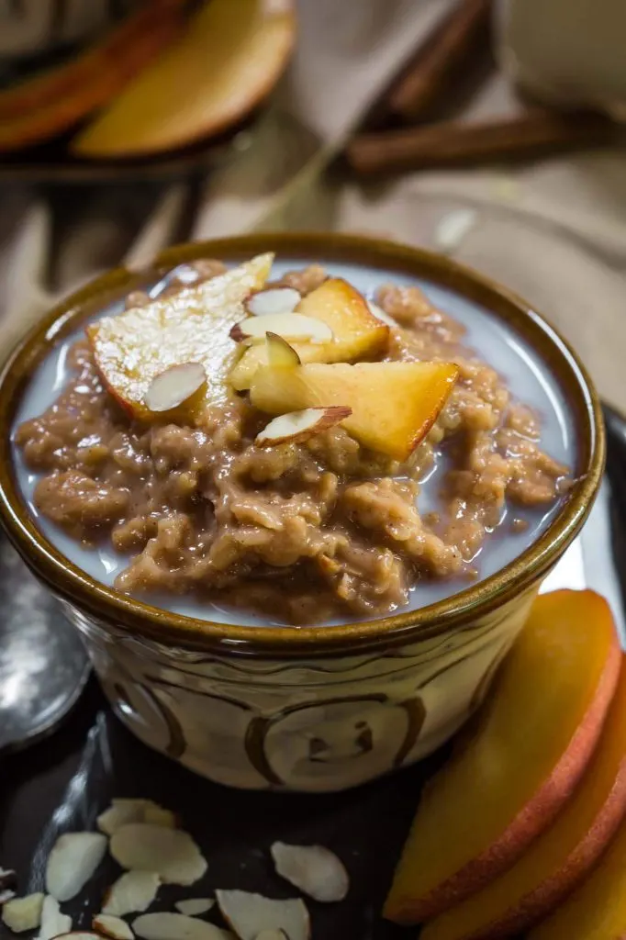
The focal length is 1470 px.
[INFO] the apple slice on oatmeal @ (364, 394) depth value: 0.240 m
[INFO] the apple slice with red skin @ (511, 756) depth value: 0.258 m
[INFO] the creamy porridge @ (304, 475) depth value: 0.233 m
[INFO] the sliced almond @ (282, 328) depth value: 0.251 m
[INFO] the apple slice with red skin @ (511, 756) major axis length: 0.065 m
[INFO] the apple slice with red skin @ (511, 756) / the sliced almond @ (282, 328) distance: 0.085 m
